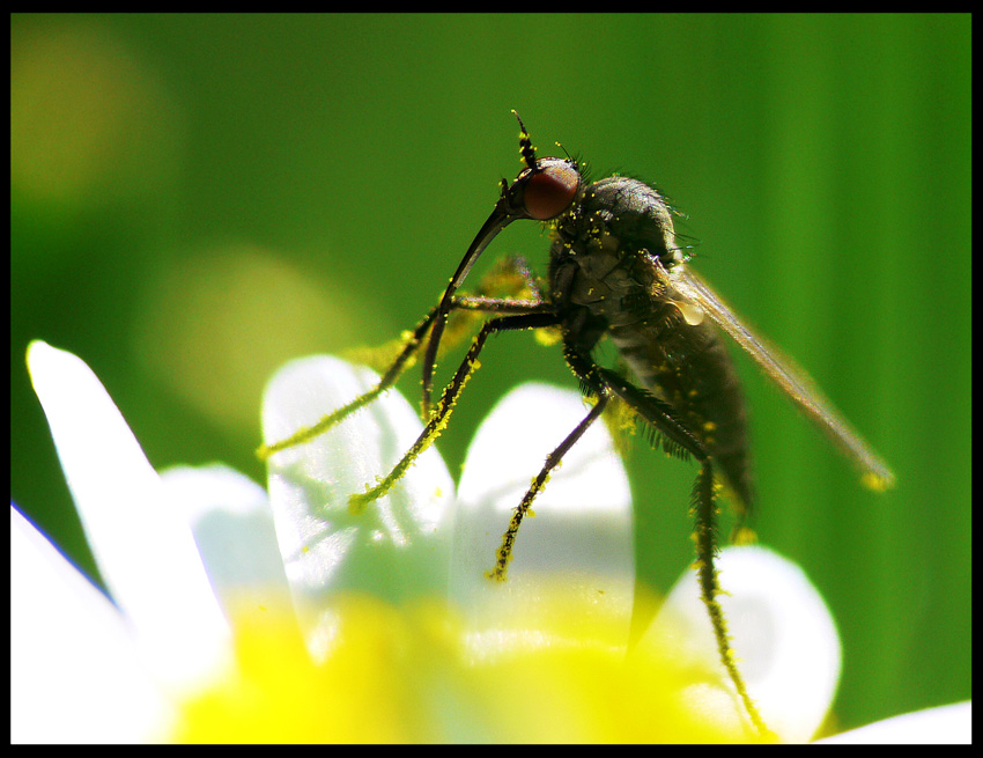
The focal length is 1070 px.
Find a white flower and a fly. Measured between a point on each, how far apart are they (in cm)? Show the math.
White flower: at (376, 591), depth ≈ 1.7 cm
Fly: at (648, 341), depth ≈ 2.2 cm
Difference across the image ≈ 0.6 cm
Depth difference = 2.2 - 1.7 = 0.5 cm
Distance = √(difference across the image² + depth difference²) = √(0.6² + 0.5²) = 0.8 cm
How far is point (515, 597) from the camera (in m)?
0.017
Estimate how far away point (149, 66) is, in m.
0.021
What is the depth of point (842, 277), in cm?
2.4
